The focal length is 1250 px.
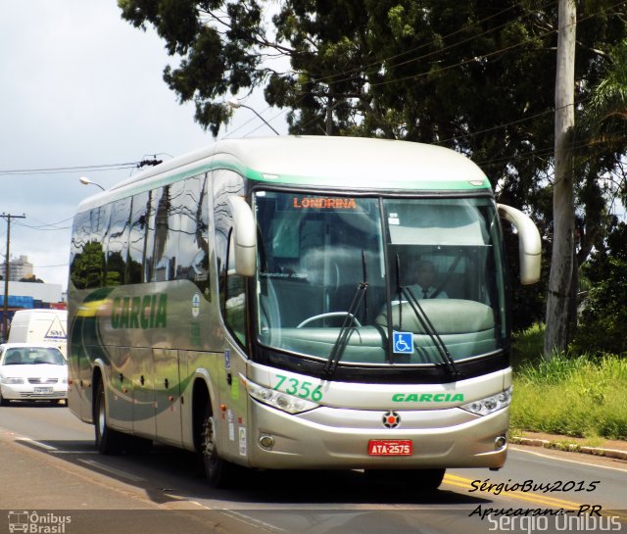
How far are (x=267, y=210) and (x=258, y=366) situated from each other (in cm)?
147

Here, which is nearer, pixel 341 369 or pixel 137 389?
pixel 341 369

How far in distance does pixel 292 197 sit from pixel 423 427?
243cm

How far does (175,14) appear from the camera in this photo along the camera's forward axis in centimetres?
4169

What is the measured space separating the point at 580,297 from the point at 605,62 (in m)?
25.7

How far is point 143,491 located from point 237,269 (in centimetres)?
272

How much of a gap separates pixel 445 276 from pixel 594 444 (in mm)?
7749

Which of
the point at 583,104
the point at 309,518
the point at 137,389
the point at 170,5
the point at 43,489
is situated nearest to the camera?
the point at 309,518

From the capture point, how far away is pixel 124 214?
16938mm

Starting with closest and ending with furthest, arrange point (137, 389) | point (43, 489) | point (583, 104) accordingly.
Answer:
point (43, 489)
point (137, 389)
point (583, 104)

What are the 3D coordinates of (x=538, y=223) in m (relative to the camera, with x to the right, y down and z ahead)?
(7.56, -1.45, 41.88)

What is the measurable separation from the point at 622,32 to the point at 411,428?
23.1m

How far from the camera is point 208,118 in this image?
42.9m

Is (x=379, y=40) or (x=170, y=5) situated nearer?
(x=379, y=40)

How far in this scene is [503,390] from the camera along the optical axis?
11.5 meters

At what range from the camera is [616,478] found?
14.4 metres

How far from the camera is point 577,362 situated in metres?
24.8

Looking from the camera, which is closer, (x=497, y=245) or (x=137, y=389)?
(x=497, y=245)

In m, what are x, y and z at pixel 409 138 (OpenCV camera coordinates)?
(2.90, -3.86, 37.44)

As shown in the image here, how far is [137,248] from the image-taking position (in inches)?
627

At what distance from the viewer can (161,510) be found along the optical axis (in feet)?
35.0

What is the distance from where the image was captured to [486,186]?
12117mm

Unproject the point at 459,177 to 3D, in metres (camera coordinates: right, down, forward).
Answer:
(1.41, -0.86, 12.01)
